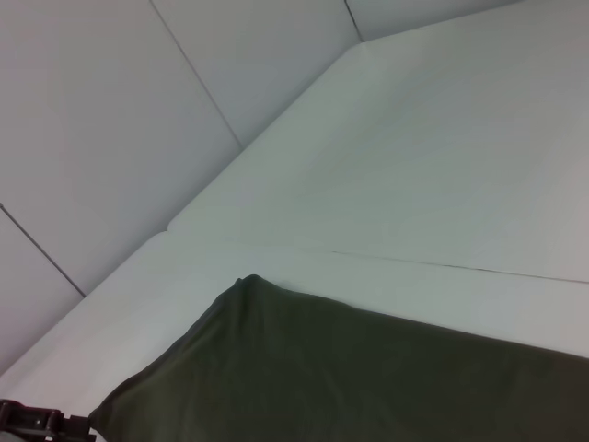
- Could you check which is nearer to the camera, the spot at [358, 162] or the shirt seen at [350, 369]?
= shirt seen at [350, 369]
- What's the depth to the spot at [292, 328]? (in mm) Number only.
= 548
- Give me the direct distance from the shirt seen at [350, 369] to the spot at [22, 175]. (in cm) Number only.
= 59.3
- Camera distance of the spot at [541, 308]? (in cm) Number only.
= 42.1
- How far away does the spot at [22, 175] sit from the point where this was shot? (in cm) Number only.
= 81.3
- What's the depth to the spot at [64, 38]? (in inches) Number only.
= 32.7
